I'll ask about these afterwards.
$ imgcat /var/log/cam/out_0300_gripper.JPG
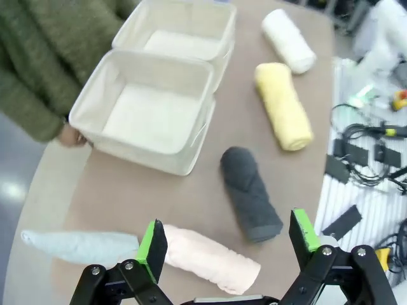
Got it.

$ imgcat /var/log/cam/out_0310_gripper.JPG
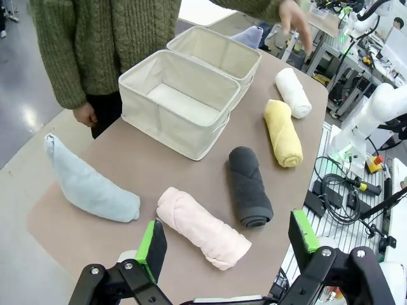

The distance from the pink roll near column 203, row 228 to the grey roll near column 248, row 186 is 15.1cm.
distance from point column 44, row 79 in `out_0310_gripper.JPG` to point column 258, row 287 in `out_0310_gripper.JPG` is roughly 244.7cm
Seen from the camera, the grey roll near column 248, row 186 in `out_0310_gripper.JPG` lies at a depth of 53.1cm.
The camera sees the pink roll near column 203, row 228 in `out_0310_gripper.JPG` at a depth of 45.0cm.
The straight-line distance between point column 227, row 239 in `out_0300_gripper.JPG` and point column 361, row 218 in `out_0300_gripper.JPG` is 47.2cm.
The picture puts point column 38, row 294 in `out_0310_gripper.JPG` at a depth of 93.3cm.
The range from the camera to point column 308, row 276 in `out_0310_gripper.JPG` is 7.5cm.
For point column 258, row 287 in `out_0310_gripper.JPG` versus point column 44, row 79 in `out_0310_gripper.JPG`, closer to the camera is point column 258, row 287 in `out_0310_gripper.JPG`.
